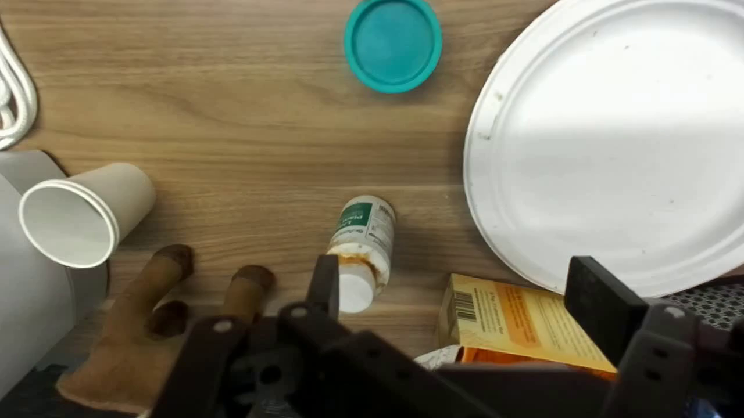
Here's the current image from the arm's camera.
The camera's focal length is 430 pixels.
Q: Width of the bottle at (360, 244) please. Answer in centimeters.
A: 4
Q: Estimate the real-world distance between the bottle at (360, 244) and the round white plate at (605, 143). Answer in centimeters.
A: 18
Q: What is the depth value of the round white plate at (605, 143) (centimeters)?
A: 28
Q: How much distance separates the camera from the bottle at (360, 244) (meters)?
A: 0.24
